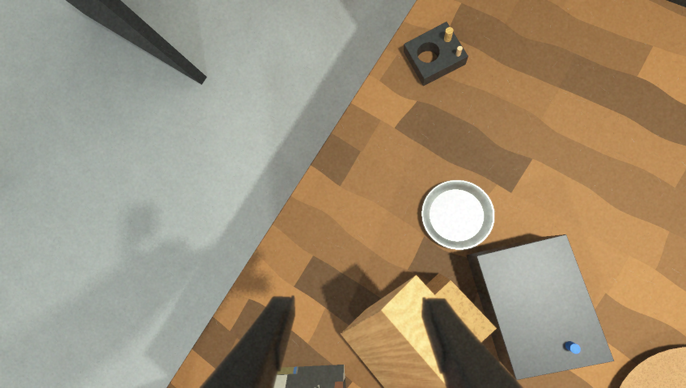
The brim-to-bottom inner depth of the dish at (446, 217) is 1.0 cm.
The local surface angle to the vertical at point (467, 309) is 90°.
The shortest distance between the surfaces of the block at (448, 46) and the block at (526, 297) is 24.4 cm.
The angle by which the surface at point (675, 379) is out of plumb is 90°.
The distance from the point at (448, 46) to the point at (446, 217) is 23.6 cm.
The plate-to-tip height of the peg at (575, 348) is 1.1 cm.
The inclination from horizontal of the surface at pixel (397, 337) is 61°.
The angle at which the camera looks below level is 76°.
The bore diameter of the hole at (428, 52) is 3.1 cm.
